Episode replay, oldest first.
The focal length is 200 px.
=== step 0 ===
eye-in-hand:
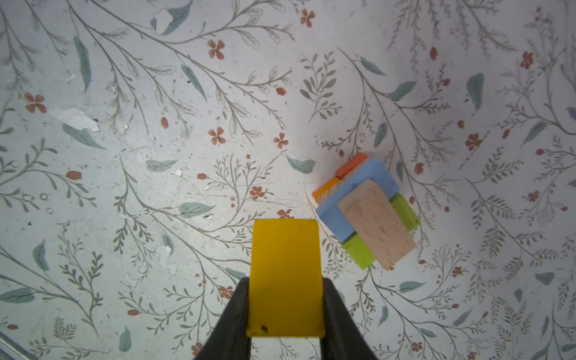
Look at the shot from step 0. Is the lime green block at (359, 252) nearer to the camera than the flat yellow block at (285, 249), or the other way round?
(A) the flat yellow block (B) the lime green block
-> A
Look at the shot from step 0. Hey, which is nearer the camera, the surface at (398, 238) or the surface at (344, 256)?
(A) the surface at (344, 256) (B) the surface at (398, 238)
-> B
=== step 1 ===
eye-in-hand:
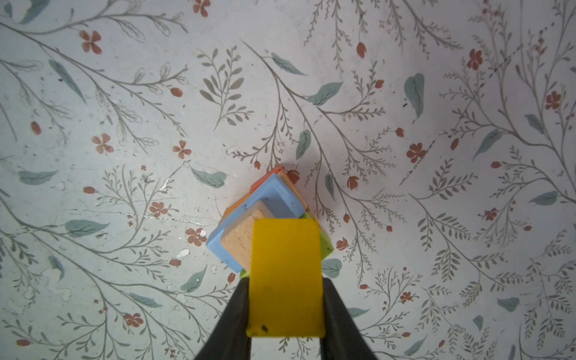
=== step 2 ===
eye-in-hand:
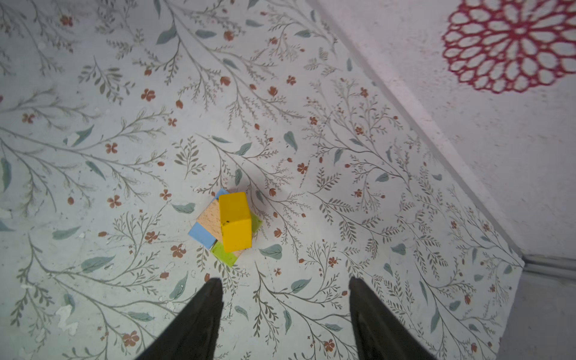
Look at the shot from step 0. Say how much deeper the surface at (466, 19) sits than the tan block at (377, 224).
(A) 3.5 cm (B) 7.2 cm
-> A
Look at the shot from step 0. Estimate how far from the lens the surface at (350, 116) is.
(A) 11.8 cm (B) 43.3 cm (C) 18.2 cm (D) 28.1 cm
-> C
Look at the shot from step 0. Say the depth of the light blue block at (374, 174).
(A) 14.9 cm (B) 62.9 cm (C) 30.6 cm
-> A
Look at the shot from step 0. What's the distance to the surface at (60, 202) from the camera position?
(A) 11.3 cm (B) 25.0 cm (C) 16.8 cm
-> C
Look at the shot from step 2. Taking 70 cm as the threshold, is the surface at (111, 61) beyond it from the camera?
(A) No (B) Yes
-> A
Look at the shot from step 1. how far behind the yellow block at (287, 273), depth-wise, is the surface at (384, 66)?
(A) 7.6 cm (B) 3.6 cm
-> A
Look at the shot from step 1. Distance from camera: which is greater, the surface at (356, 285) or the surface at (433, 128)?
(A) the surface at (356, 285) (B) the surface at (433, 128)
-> A
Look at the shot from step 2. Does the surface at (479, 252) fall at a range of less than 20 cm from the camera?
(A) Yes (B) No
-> B
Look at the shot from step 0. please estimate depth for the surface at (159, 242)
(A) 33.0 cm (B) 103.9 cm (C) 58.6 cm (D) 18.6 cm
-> D
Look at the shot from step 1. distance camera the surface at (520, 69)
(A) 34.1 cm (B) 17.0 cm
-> B
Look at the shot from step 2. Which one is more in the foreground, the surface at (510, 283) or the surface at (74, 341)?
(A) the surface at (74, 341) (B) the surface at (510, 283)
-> A
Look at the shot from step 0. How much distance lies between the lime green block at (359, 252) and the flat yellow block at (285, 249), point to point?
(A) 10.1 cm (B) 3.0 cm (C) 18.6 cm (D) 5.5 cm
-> A
